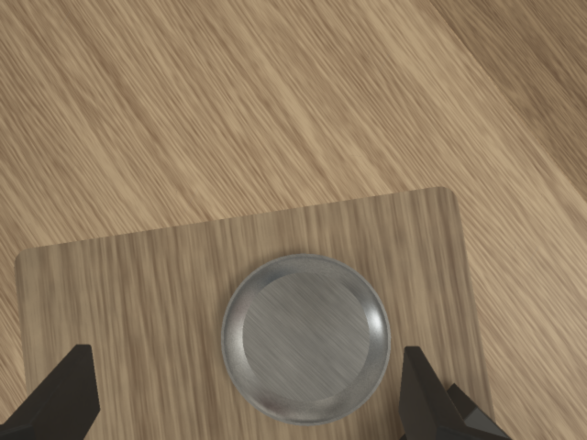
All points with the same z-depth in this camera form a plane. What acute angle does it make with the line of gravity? about 85 degrees
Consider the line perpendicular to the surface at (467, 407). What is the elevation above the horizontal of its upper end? about 0 degrees
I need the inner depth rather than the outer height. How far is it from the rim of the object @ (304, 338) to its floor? about 0.5 in
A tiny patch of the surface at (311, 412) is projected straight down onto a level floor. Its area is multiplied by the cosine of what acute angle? about 36 degrees
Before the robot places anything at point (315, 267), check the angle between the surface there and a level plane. about 34 degrees
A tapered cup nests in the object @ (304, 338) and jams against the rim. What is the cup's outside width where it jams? about 5.9 in
